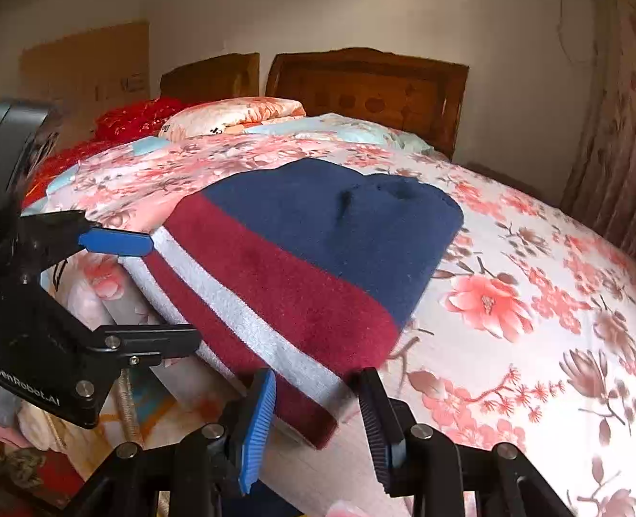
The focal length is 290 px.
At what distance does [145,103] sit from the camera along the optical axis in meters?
1.817

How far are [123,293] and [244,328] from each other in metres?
0.120

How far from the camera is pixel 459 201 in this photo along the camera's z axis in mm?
356

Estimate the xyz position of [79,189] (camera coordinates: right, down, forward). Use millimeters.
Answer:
(-416, -137, 381)

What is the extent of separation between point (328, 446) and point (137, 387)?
109mm

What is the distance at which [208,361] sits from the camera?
13.0 cm

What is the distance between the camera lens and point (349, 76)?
1691mm

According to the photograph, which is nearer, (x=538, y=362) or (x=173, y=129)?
(x=538, y=362)

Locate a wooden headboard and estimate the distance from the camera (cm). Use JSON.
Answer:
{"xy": [370, 88], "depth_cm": 166.7}

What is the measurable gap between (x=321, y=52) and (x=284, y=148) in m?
1.744

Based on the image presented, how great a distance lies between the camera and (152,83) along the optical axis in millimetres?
2482

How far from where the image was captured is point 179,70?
2116 millimetres

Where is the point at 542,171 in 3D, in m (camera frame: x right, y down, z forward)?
(1.302, -0.561, 1.291)

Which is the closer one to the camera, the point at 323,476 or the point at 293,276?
the point at 323,476

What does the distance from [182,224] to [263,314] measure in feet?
0.369

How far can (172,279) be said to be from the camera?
0.167 metres

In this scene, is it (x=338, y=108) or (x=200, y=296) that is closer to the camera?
(x=200, y=296)

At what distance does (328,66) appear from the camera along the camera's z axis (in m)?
1.722
